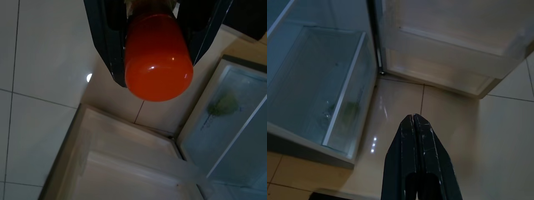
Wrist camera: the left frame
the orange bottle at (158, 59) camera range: 2.3 in.
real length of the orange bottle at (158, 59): 1.4 in.
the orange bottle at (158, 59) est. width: 1.0 in.
